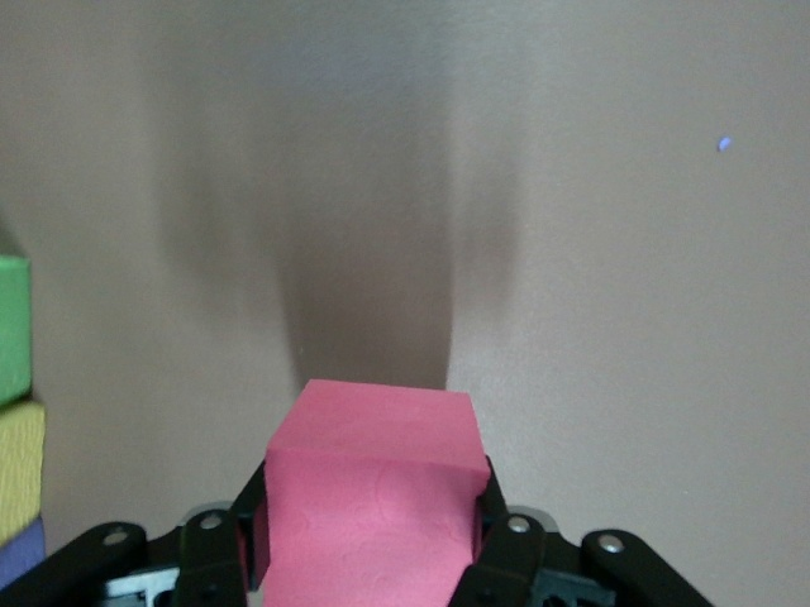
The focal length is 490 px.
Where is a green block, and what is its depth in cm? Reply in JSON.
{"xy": [15, 268], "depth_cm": 20.1}
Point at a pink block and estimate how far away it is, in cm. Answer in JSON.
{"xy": [377, 471], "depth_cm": 12.8}
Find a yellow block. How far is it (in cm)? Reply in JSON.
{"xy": [20, 417], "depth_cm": 21.2}
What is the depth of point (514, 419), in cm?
22.0
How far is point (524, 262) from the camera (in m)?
0.203
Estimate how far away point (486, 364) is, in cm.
21.4
